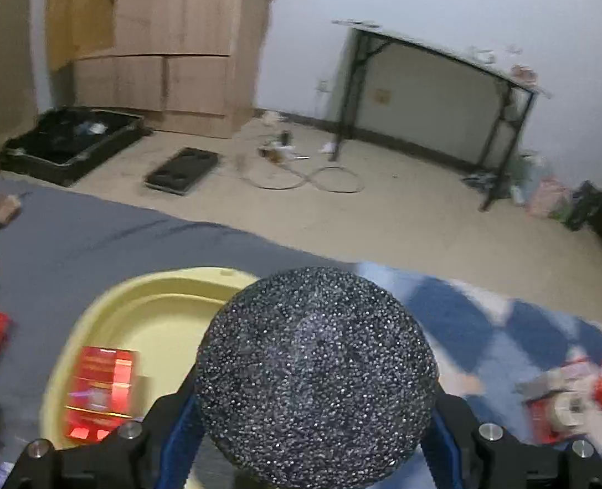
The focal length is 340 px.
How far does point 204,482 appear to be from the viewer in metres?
0.203

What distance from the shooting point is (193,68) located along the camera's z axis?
147.6cm

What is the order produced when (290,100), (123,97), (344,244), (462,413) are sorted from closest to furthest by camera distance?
(462,413) < (344,244) < (123,97) < (290,100)

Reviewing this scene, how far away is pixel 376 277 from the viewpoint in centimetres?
41.0

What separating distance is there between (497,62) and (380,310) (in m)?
1.733

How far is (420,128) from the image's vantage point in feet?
6.030

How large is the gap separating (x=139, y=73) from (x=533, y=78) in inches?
74.74

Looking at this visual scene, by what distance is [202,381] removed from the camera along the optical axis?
0.083 meters

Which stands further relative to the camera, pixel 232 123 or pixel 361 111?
pixel 361 111

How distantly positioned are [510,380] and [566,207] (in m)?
1.914

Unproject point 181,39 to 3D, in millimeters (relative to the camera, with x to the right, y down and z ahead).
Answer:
(-581, -1018, 1376)

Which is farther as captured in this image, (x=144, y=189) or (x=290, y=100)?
(x=290, y=100)

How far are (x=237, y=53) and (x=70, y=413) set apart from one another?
1662mm

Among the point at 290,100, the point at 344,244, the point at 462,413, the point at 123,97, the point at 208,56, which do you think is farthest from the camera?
the point at 290,100

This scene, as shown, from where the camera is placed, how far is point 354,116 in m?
1.882

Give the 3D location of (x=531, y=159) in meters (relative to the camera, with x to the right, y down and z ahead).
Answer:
(1.318, -0.525, 1.594)

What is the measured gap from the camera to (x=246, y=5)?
133.9 centimetres

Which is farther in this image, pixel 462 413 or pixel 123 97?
pixel 123 97

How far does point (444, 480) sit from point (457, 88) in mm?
2001

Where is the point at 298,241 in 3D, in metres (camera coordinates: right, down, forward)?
(-0.010, -0.012, 1.167)

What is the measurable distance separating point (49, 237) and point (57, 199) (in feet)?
0.332

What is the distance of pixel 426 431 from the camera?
0.082 meters

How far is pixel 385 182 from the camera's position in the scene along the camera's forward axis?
5.196 feet
